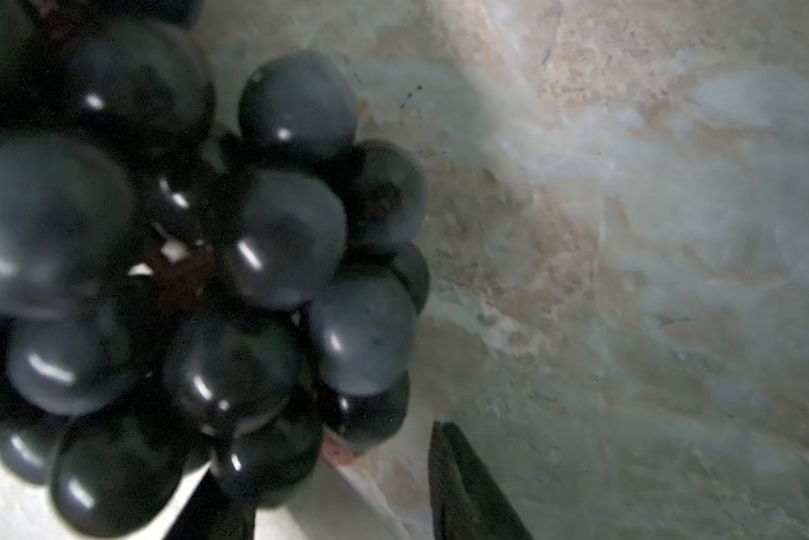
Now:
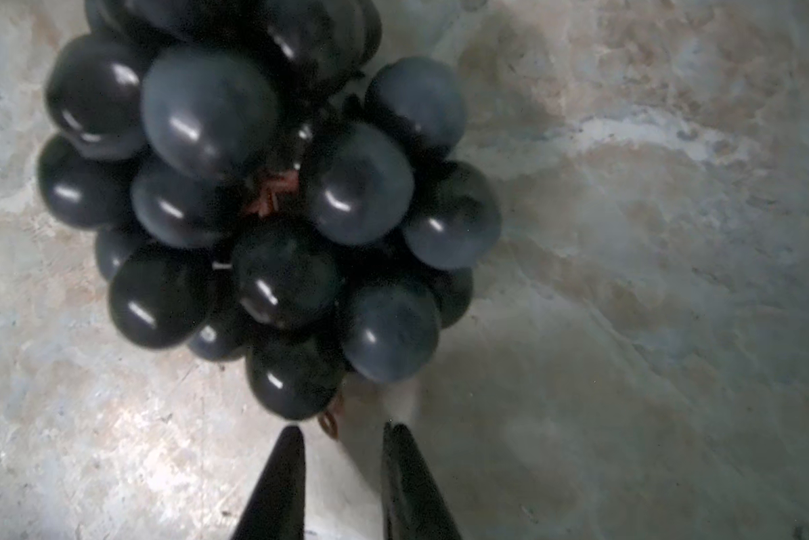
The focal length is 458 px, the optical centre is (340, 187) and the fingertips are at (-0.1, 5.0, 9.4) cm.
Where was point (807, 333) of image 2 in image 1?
[558, 530]
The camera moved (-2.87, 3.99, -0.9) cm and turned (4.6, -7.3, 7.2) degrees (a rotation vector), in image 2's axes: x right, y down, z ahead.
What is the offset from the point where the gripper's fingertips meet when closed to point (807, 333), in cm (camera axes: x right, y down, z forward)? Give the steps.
Same point in image 1: (558, 530)
Lens distortion: small
Corrected for the turn = (558, 530) rotated by (-4.6, 7.3, -7.2) degrees = (705, 584)
Parallax in y = 584 - 333 = 251 px
Pixels from centre = 584 - 187 = 397 px
Depth = (focal length * move down - pixels from centre * move ahead) / parallax = (458 * 3.99 - 397 * (-0.9)) / 251 = (1827.42 - (-357.3)) / 251 = 2184.72 / 251 = 8.7 cm
Right of the camera: about 8.9 cm
Down from the camera: about 2.6 cm
From the fingertips = (right, down, depth) - fingertips = (8.9, 2.6, 8.7) - (-0.1, 5.0, 9.4) = (9.0, -2.4, -0.7) cm
If I closed now, would that point be between the fingertips? no
